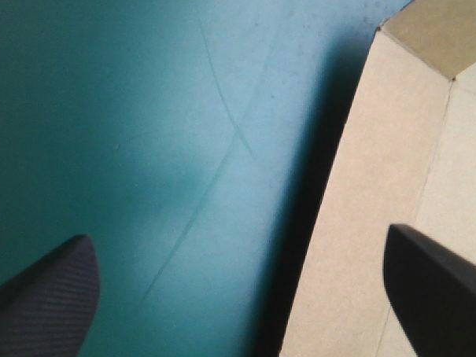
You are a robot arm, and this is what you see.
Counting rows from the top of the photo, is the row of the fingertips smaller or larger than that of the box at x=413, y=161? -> The row number is larger for the fingertips.
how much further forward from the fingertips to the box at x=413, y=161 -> The box at x=413, y=161: 0.186 m.
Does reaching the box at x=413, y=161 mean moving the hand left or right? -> Right!
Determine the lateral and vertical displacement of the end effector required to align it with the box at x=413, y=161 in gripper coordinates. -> The gripper should go 0.140 m to the right and 0.042 m down.
